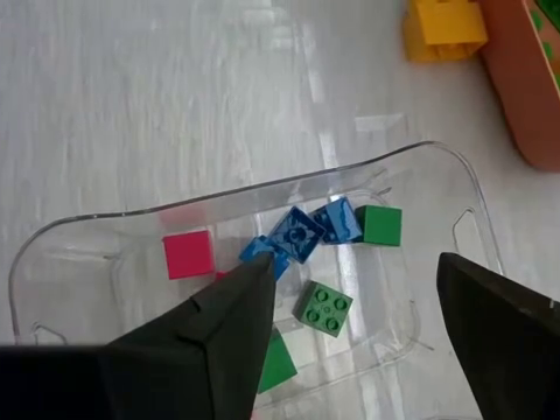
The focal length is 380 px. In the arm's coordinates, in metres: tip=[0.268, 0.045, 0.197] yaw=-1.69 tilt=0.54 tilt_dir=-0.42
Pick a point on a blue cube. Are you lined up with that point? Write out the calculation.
Blue cube: pixel (263, 240)
Where the gripper would land: (286, 271)
Gap right in the picture ≈ -0.020 m
Gap up in the picture ≈ 0.023 m
Picture right, in the arm's axes = (cos(yaw), sin(yaw)) = (cos(-1.69), sin(-1.69)) = (-0.119, -0.993)
Picture up, in the arm's axes = (-sin(yaw), cos(yaw)) = (0.993, -0.119)
Move = gap right × picture right + gap up × picture up = -0.020 × (-0.119, -0.993) + 0.023 × (0.993, -0.119) = (0.025, 0.017) m
Target = tip + move = (0.268, 0.045) + (0.025, 0.017) = (0.293, 0.062) m
Length of the move = √(0.025² + 0.017²) = 0.030 m
Lined up (within 0.02 m)? 0.030 ≥ 0.02, so no
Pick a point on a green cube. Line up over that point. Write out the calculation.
Green cube: pixel (322, 308)
Where the gripper would land: (286, 271)
Gap right in the picture ≈ 0.027 m
Gap up in the picture ≈ -0.028 m
Picture right, in the arm's axes = (cos(yaw), sin(yaw)) = (cos(-1.69), sin(-1.69)) = (-0.119, -0.993)
Picture up, in the arm's axes = (-sin(yaw), cos(yaw)) = (0.993, -0.119)
Move = gap right × picture right + gap up × picture up = 0.027 × (-0.119, -0.993) + (-0.028) × (0.993, -0.119) = (-0.031, -0.023) m
Target = tip + move = (0.268, 0.045) + (-0.031, -0.023) = (0.237, 0.022) m
Length of the move = √((-0.031)² + (-0.023)²) = 0.039 m
Already lined up (within 0.02 m)? 0.039 ≥ 0.02, so no
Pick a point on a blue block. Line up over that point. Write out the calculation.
Blue block: pixel (296, 233)
Where the gripper would land: (286, 271)
Gap right in the picture ≈ 0.006 m
Gap up in the picture ≈ 0.029 m
Picture right, in the arm's axes = (cos(yaw), sin(yaw)) = (cos(-1.69), sin(-1.69)) = (-0.119, -0.993)
Picture up, in the arm's axes = (-sin(yaw), cos(yaw)) = (0.993, -0.119)
Move = gap right × picture right + gap up × picture up = 0.006 × (-0.119, -0.993) + 0.029 × (0.993, -0.119) = (0.028, -0.009) m
Target = tip + move = (0.268, 0.045) + (0.028, -0.009) = (0.296, 0.036) m
Length of the move = √(0.028² + (-0.009)²) = 0.029 m
Already lined up (within 0.02 m)? 0.029 ≥ 0.02, so no
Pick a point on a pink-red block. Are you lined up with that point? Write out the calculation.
Pink-red block: pixel (190, 260)
Where the gripper would land: (286, 271)
Gap right in the picture ≈ -0.069 m
Gap up in the picture ≈ 0.007 m
Picture right, in the arm's axes = (cos(yaw), sin(yaw)) = (cos(-1.69), sin(-1.69)) = (-0.119, -0.993)
Picture up, in the arm's axes = (-sin(yaw), cos(yaw)) = (0.993, -0.119)
Move = gap right × picture right + gap up × picture up = -0.069 × (-0.119, -0.993) + 0.007 × (0.993, -0.119) = (0.015, 0.068) m
Target = tip + move = (0.268, 0.045) + (0.015, 0.068) = (0.283, 0.113) m
Length of the move = √(0.015² + 0.068²) = 0.070 m
Lined up (within 0.02 m)? 0.070 ≥ 0.02, so no
